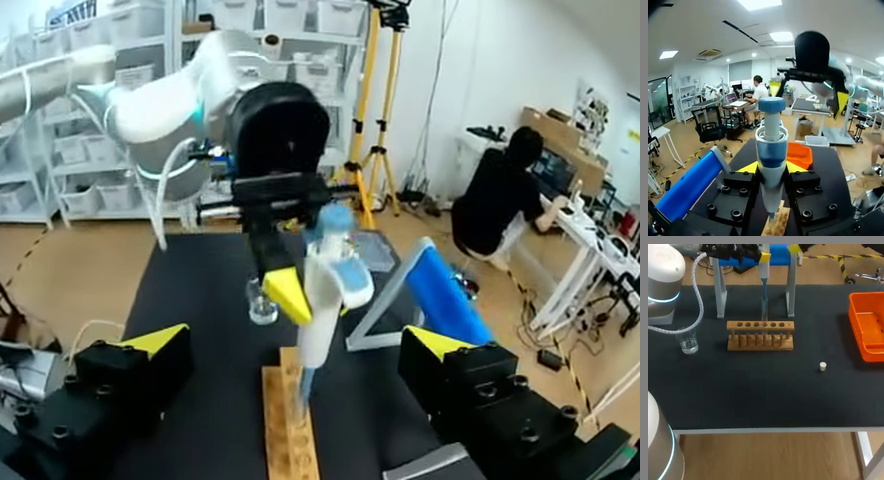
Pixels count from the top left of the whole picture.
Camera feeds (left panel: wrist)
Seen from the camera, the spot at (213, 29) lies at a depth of 52.8 inches.
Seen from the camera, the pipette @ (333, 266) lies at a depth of 6.1 inches.
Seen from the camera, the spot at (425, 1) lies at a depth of 68.7 inches.
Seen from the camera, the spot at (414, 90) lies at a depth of 88.0 inches.
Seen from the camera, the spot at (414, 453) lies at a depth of 15.3 inches.
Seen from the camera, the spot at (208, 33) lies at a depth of 51.9 inches.
